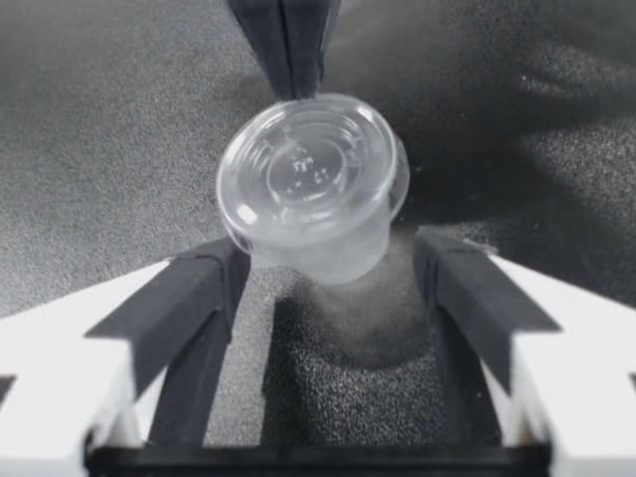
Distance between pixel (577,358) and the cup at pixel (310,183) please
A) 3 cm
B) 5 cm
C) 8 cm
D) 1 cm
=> C)
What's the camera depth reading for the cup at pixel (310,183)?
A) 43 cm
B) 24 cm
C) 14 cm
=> C)
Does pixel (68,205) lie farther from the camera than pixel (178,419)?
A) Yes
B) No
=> A)
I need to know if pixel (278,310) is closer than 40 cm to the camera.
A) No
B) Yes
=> B)
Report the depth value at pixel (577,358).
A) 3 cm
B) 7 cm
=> B)
